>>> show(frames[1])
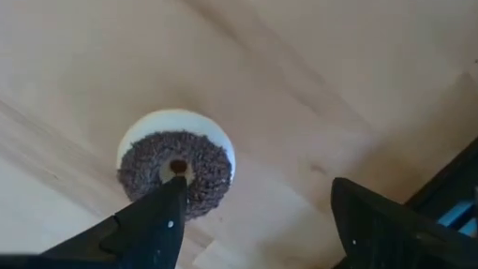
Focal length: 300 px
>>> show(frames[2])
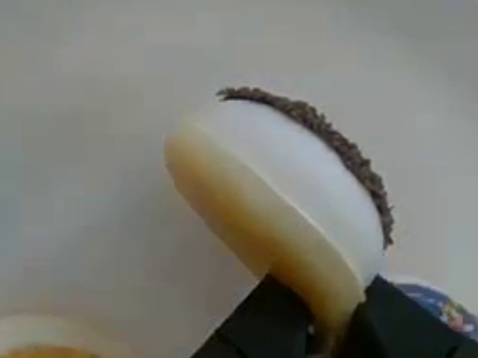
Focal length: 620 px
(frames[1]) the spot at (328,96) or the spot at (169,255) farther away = the spot at (328,96)
